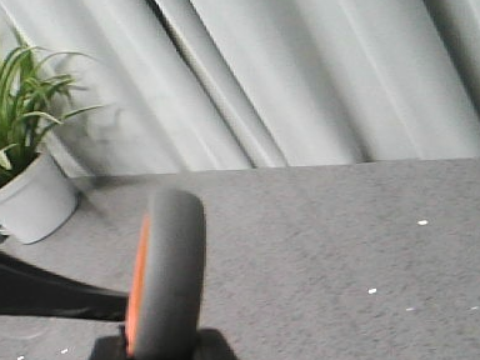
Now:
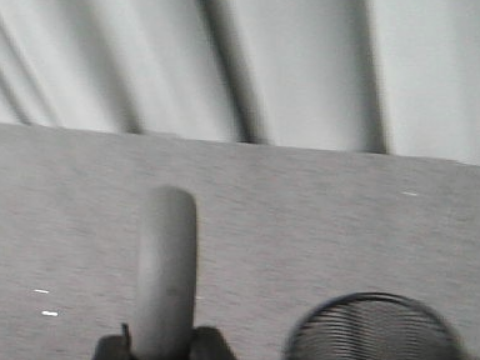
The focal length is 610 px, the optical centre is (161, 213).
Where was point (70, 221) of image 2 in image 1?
[313, 249]
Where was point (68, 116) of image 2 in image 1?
[299, 155]
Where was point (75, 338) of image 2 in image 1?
[338, 356]
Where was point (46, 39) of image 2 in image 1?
[278, 81]
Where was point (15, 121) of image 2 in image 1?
[246, 167]
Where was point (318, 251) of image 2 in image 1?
out of view
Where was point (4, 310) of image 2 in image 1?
[258, 333]
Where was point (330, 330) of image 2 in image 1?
out of view
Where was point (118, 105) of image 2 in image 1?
[349, 137]
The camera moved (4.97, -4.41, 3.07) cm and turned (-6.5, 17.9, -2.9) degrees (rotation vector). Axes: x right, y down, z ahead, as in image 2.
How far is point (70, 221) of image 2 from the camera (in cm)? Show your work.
Same point in image 1: (313, 249)
Lens distortion: small
Corrected for the turn = (313, 249) rotated by (6.5, -17.9, 2.9) degrees = (119, 182)
Disparity in x = 119 - 70 = 49 px
Pixels from centre = 119 - 161 = -42 px
Depth = (focal length × move right - pixels from centre × move ahead) / disparity = (610 × 4.97 - (-42) × 3.07) / 49 = (3031.7 - (-128.94)) / 49 = 3160.64 / 49 = 64.5 cm
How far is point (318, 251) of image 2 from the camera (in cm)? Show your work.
Same point in image 1: out of view, so can't triangulate
Estimated depth ≈ 50.9 cm
